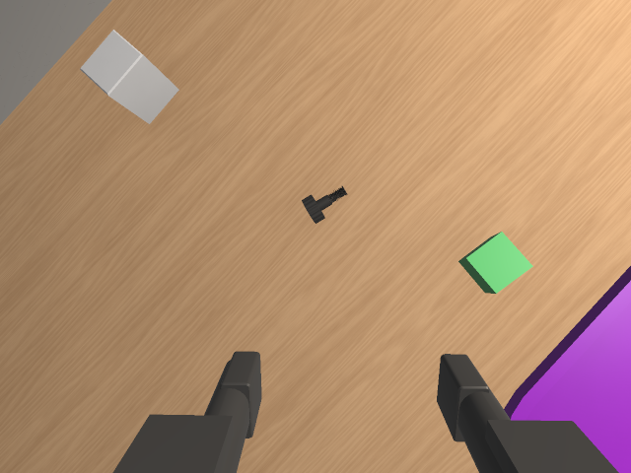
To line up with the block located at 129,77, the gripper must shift left.
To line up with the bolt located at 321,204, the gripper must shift left.
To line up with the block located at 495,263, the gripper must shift right.
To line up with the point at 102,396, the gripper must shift left.
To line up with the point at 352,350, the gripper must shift right.
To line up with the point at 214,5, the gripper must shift left.
